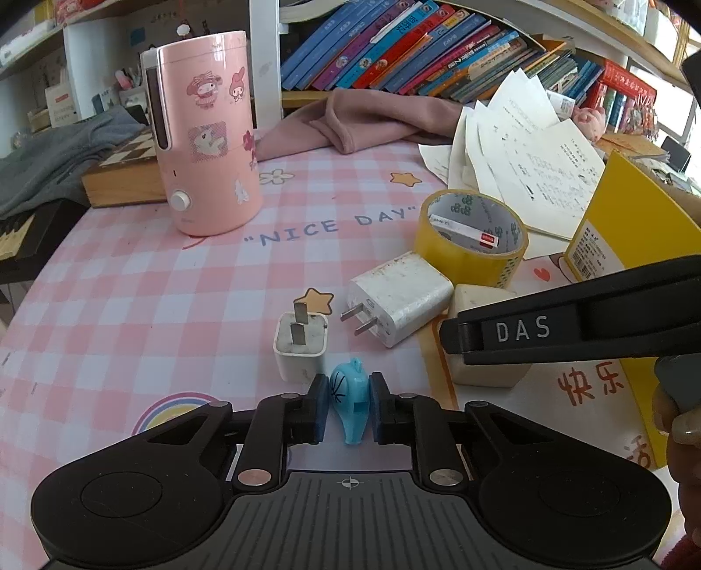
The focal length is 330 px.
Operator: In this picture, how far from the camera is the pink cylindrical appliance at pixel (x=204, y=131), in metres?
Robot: Approximately 0.192 m.
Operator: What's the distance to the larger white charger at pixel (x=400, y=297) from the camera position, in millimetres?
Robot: Approximately 184 mm.
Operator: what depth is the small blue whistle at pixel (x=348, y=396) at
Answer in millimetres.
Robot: Approximately 139 mm.
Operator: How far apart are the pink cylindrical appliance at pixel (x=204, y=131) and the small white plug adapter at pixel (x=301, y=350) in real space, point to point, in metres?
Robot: Approximately 0.169 m.
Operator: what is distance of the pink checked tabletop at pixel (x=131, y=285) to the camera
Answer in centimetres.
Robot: Approximately 21.5 cm.
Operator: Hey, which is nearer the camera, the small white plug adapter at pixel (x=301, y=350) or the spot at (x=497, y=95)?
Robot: The small white plug adapter at pixel (x=301, y=350).
